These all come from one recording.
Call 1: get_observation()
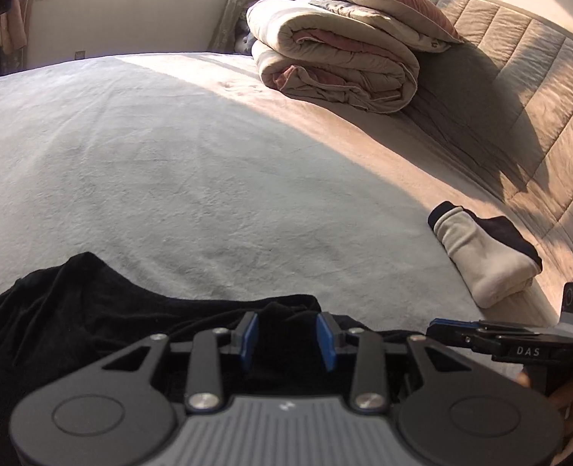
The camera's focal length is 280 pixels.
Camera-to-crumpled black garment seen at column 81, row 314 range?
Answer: 16.7cm
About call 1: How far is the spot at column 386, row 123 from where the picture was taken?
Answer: 71.7cm
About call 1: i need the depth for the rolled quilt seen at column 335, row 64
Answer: 66.9cm
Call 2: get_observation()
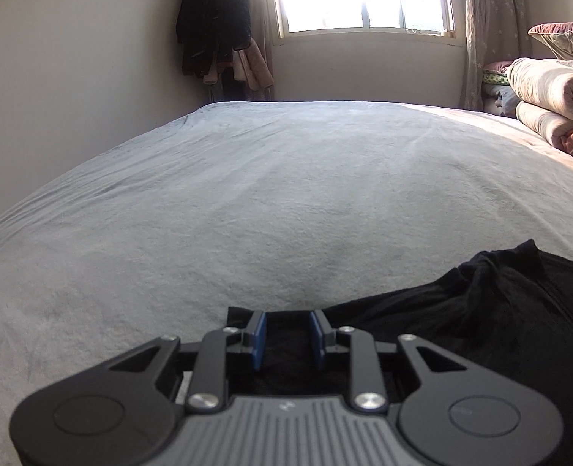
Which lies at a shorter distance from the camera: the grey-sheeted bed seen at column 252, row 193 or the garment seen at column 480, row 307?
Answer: the garment
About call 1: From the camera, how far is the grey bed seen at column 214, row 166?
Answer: 35.1cm
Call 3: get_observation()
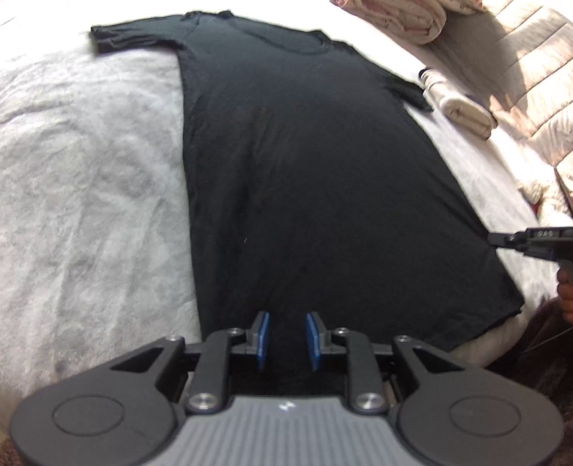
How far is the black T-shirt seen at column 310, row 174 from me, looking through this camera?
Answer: 23.9cm
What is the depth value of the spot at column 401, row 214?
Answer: 25.7cm
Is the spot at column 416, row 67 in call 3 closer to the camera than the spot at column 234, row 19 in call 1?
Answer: yes
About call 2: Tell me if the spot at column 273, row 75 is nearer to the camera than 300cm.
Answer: yes
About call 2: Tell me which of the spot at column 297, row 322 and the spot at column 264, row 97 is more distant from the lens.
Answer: the spot at column 264, row 97
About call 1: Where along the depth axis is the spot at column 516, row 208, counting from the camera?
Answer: 53.7cm
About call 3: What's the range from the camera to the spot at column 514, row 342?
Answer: 27.1cm
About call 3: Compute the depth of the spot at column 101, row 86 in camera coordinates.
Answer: 21.4cm
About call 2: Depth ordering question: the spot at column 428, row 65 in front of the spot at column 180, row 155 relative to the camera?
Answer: no
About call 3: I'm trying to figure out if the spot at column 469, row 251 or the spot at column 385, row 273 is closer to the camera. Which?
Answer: the spot at column 385, row 273
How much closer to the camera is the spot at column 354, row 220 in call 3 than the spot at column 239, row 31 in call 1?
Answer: 122.1cm
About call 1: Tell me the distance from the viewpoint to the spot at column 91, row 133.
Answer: 34.6cm
